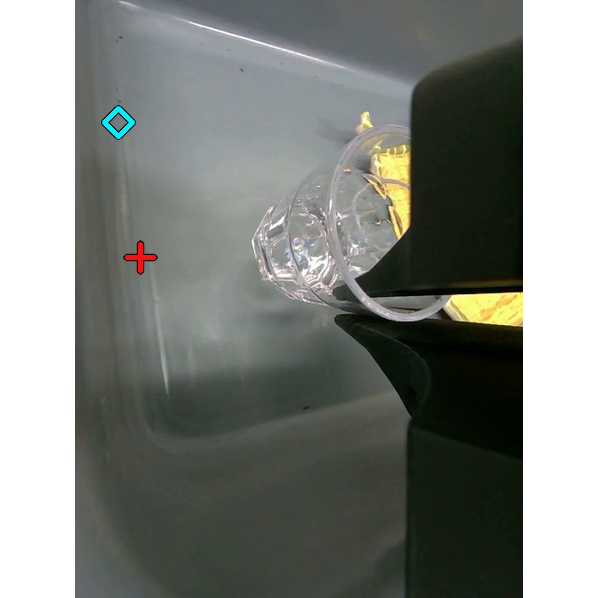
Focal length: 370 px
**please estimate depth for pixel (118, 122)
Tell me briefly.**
Pixel (118, 122) lies at roughly 23.0 centimeters from the camera.

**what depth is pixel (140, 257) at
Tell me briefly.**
Measured from the camera, pixel (140, 257) is 20.6 centimeters away.

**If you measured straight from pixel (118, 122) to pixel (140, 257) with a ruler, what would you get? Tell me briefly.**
The 3D distance between pixel (118, 122) and pixel (140, 257) comes to 9.4 centimeters.

